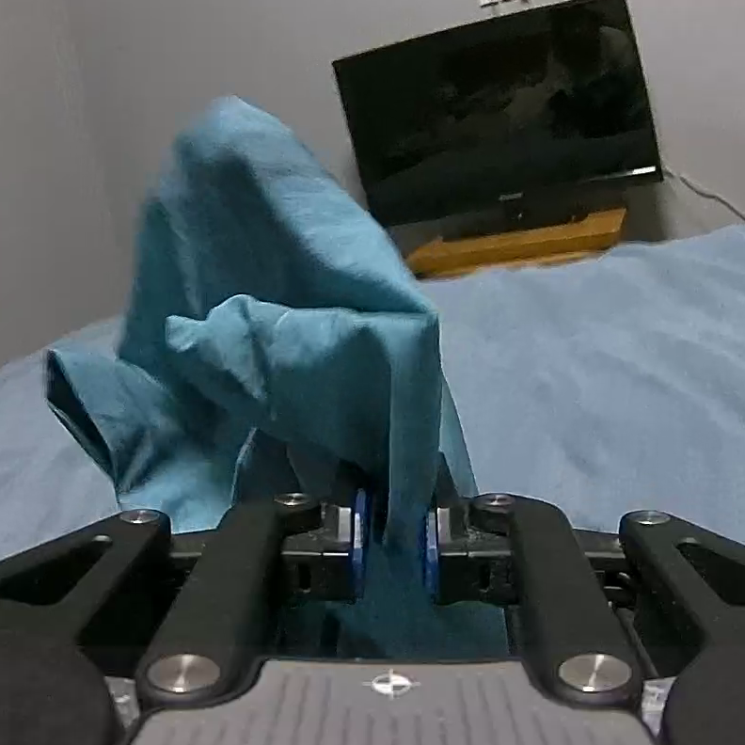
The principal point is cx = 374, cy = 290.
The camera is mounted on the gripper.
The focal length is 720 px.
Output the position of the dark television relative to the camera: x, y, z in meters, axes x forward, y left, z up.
(1.790, -0.311, 0.520)
